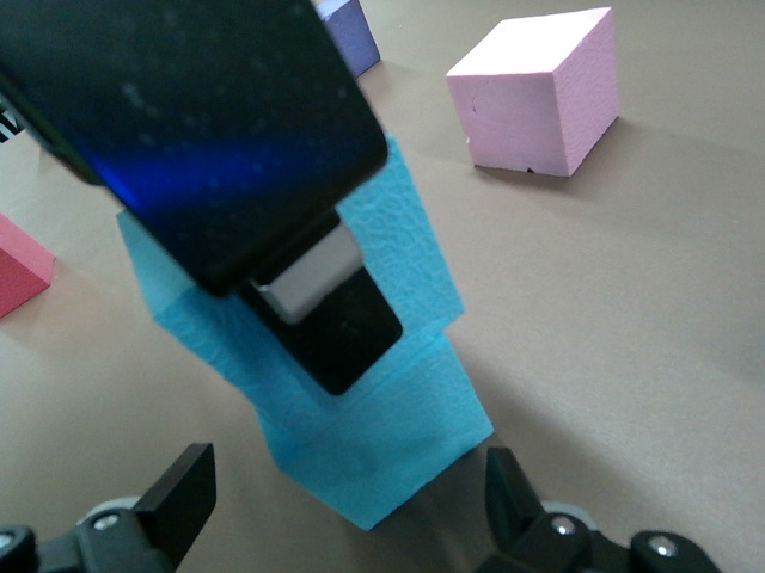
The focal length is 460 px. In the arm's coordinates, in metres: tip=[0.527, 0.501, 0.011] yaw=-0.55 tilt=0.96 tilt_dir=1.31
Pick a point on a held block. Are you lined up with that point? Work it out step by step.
Held block: at (412, 239)
Going straight down, the gripper lands at: (354, 456)
Gap right in the image ≈ 0.049 m
Gap up in the image ≈ 0.016 m
Image right, in the arm's axes = (cos(yaw), sin(yaw)) = (cos(-0.55), sin(-0.55)) = (0.853, -0.523)
Image up, in the arm's axes = (-sin(yaw), cos(yaw)) = (0.523, 0.853)
Move = gap right × image right + gap up × image up = 0.049 × (0.853, -0.523) + 0.016 × (0.523, 0.853) = (0.050, -0.012) m
Goal = tip + move = (0.527, 0.501) + (0.050, -0.012) = (0.577, 0.489) m
Length of the move = √(0.050² + (-0.012)²) = 0.051 m
Lined up (within 0.02 m)? 0.051 ≥ 0.02, so no
